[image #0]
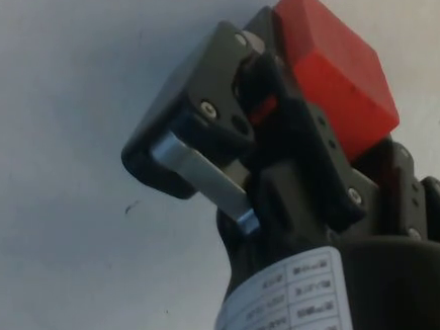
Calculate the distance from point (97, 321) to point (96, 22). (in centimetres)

That's roughly 27.5 centimeters.

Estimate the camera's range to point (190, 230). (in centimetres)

42.2 centimeters, roughly.

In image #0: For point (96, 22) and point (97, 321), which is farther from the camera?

Point (97, 321) sits farther back.

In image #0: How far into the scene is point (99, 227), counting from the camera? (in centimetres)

Roughly 41.9 centimeters from the viewpoint.

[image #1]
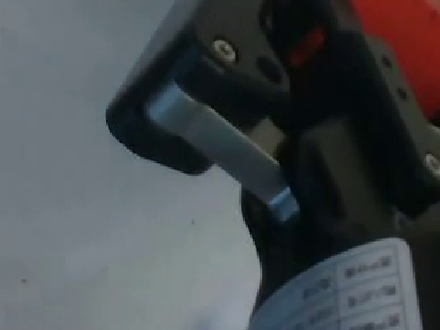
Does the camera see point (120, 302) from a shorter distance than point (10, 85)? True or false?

False.

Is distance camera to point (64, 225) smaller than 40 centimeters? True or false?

False.

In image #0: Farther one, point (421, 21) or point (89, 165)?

Point (89, 165), it's more distant.

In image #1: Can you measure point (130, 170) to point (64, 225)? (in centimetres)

approx 7.0 centimeters

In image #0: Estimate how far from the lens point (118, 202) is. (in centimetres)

40.2 centimeters from the camera.

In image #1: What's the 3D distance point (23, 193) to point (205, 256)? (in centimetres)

Just about 12.4 centimeters.

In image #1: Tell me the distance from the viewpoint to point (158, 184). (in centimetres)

Maybe 51.6 centimeters.

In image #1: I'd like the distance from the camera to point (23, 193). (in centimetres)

Close to 52.7 centimeters.

